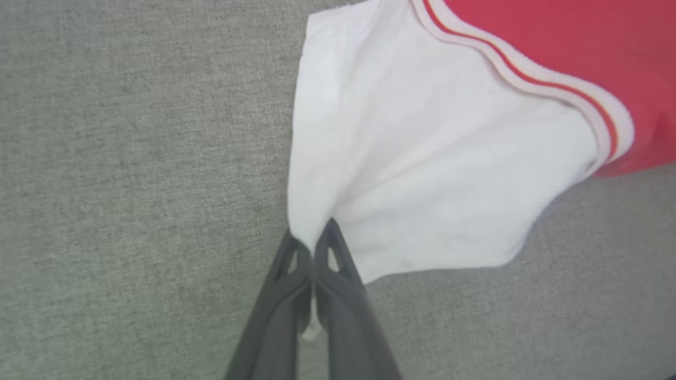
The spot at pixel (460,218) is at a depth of 0.138 metres.
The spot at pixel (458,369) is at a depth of 0.142 metres.
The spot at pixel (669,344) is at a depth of 0.161 metres.
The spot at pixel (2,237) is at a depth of 0.119 metres.
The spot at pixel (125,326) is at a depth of 0.121 metres.
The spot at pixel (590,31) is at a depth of 0.179 metres.
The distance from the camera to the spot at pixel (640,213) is 0.170 metres.
